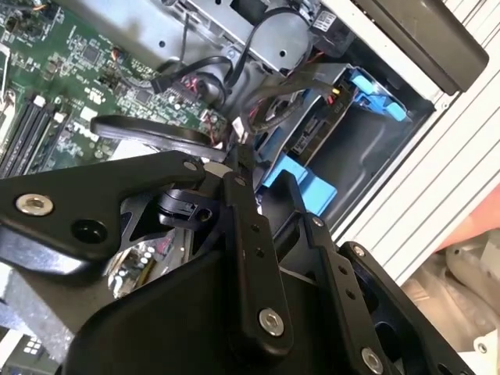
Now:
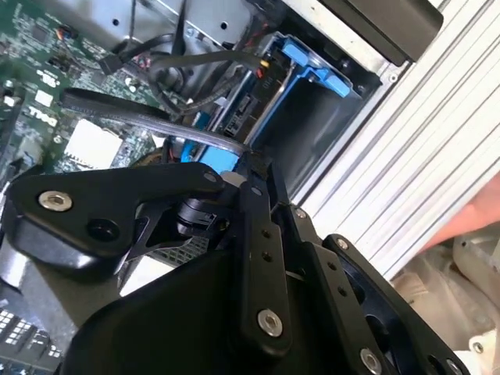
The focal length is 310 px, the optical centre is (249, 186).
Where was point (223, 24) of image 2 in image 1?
[281, 52]
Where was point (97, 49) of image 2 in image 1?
[144, 69]
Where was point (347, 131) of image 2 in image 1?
[403, 151]
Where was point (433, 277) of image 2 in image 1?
[432, 283]
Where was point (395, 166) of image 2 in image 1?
[409, 179]
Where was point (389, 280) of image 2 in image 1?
[400, 286]
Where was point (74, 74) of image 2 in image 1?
[120, 92]
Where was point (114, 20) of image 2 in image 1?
[160, 42]
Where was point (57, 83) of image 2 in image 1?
[103, 100]
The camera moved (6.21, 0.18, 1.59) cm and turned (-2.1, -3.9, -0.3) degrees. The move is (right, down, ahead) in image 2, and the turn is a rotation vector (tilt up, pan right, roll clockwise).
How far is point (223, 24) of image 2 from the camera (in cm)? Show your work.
Same point in image 1: (281, 52)
Lens distortion: small
Without the rotation = (281, 52) rotated by (2.1, 3.9, 0.3) degrees = (304, 37)
Parallax in x = 304 - 223 = 81 px
Pixels from centre = 304 - 249 = 55 px
Depth = (focal length * move right - pixels from centre * move ahead) / parallax = (310 * 6.21 - 55 * 1.59) / 81 = (1925.1 - 87.45) / 81 = 1837.65 / 81 = 22.7 cm
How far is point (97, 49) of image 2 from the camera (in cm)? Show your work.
Same point in image 1: (144, 69)
Lens distortion: small
Without the rotation = (144, 69) rotated by (2.1, 3.9, 0.3) degrees = (166, 58)
Parallax in x = 166 - 97 = 69 px
Pixels from centre = 166 - 249 = -83 px
Depth = (focal length * move right - pixels from centre * move ahead) / parallax = (310 * 6.21 - (-83) * 1.59) / 69 = (1925.1 - (-131.97)) / 69 = 2057.07 / 69 = 29.8 cm
